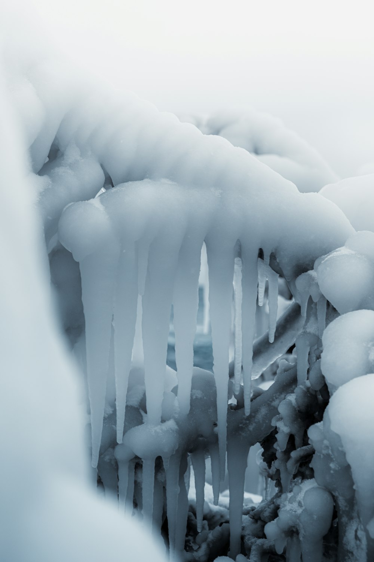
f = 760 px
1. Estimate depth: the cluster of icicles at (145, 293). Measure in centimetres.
106.5cm.
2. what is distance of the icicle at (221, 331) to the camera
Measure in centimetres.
107.3cm.
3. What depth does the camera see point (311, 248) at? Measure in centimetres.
107.9cm.
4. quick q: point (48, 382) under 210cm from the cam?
Yes.
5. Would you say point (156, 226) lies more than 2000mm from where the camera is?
No.
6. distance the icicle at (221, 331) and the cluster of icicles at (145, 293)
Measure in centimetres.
12.0cm.
